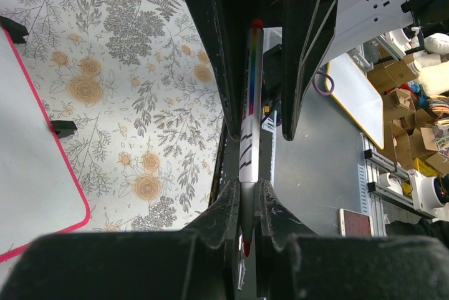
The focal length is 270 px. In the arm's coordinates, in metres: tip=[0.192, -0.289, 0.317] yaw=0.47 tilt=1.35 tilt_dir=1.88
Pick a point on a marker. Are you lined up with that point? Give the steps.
Marker: at (251, 126)
Spot straight below the gripper: (121, 238)
Offset right in the image ≈ -0.014 m (measured parallel to the ground, though from here the point appears right of the landing spot)
Offset up in the image ≈ 0.025 m
Image right, in the arm's axes = (cos(yaw), sin(yaw)) = (cos(0.47), sin(0.47)) = (0.892, 0.453)
Image up, in the arm's axes = (-sin(yaw), cos(yaw)) = (-0.453, 0.892)
Move = offset right × image right + offset up × image up = -0.014 × (0.892, 0.453) + 0.025 × (-0.453, 0.892) = (-0.024, 0.016) m
Target = tip + move = (0.192, -0.289) + (-0.024, 0.016) = (0.168, -0.273) m
Length of the move = √((-0.024)² + 0.016²) = 0.029 m
Lined up (within 0.02 m)? 0.029 ≥ 0.02, so no
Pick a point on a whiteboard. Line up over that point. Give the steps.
Whiteboard: at (38, 201)
Spot straight below the gripper: (121, 238)
Offset right in the image ≈ -0.101 m
Offset up in the image ≈ 0.021 m
Image right, in the arm's axes = (cos(yaw), sin(yaw)) = (cos(0.47), sin(0.47)) = (0.892, 0.453)
Image up, in the arm's axes = (-sin(yaw), cos(yaw)) = (-0.453, 0.892)
Move = offset right × image right + offset up × image up = -0.101 × (0.892, 0.453) + 0.021 × (-0.453, 0.892) = (-0.100, -0.027) m
Target = tip + move = (0.192, -0.289) + (-0.100, -0.027) = (0.092, -0.316) m
Length of the move = √((-0.100)² + (-0.027)²) = 0.104 m
Already lined up (within 0.02 m)? 0.104 ≥ 0.02, so no
